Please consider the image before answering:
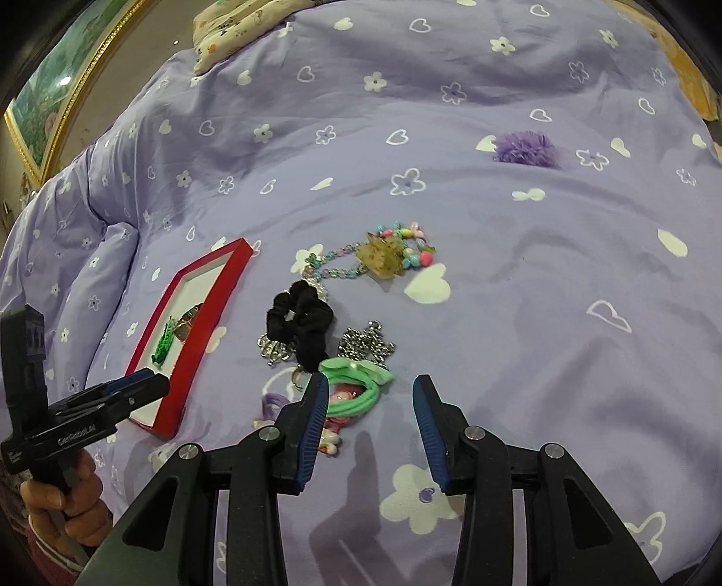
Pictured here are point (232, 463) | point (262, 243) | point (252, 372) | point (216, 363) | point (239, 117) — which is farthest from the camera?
point (239, 117)

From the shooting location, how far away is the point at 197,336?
27.8cm

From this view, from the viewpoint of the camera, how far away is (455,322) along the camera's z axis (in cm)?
18.1

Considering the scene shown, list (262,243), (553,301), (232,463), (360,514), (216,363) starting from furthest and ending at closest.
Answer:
(262,243) → (216,363) → (553,301) → (360,514) → (232,463)

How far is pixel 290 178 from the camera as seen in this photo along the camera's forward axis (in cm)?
43.2

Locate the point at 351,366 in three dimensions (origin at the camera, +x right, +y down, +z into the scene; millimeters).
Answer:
(-10, 36, 169)

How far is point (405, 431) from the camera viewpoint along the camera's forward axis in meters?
0.143

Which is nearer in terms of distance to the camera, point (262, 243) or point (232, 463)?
point (232, 463)

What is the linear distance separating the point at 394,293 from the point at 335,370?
0.084 m

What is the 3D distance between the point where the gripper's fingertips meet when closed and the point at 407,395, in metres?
0.042

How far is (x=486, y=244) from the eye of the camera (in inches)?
8.19

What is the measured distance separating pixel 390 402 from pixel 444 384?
0.035 metres

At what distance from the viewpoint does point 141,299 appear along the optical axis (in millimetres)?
509

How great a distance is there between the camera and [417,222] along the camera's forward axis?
10.13 inches

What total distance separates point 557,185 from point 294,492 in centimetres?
30.6

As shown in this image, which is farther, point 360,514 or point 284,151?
point 284,151

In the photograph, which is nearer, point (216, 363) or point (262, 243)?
point (216, 363)

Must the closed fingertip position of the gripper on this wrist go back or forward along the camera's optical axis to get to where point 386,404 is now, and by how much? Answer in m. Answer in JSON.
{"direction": "forward", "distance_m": 0.033}

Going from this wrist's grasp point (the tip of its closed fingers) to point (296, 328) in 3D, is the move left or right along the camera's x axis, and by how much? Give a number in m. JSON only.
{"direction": "left", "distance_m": 0.053}

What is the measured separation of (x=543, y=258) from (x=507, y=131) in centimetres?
25.5

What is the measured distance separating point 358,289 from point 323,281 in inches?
1.71

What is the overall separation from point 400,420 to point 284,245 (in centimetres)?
27.1

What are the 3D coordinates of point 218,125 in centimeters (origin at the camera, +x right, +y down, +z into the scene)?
(-32.1, -39.8, 43.8)

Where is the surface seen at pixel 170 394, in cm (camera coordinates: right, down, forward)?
(-20.6, 8.9, 22.9)

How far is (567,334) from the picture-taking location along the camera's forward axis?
0.422 feet

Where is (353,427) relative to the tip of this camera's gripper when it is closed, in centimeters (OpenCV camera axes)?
(-0.9, 3.6, 3.0)

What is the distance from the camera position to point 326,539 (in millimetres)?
112
